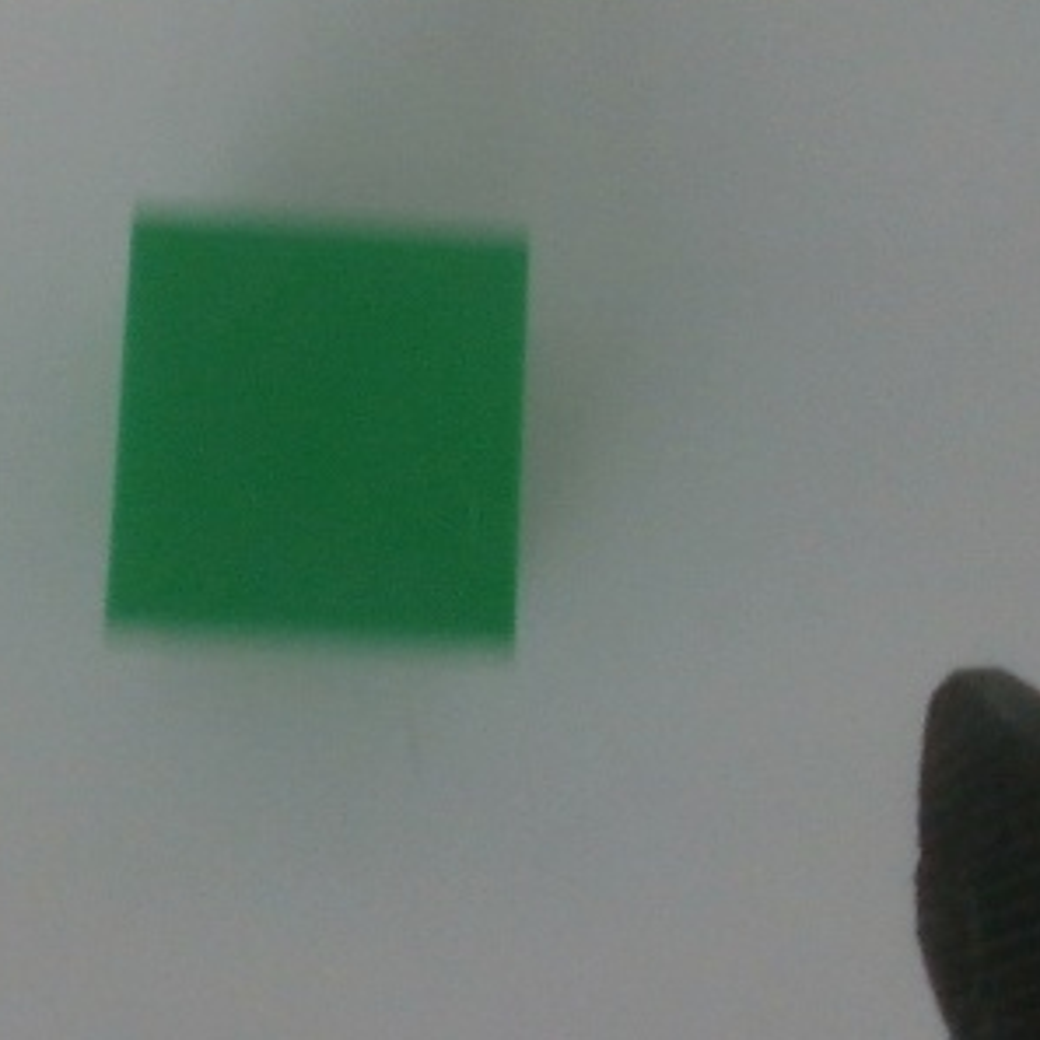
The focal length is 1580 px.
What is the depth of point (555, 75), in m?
0.25
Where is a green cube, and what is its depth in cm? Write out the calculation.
Location: (320, 337)
Edges: (310, 632), (329, 226)
Size in pixels = √((329 − 310)² + (632 − 226)²) = 406 px
True size ≈ 5.0 cm
Depth = focal length × true size / size in pixels = 1580 × 5.0 / 406 = 19.5 cm
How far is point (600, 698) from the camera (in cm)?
24.1
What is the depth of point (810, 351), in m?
0.25
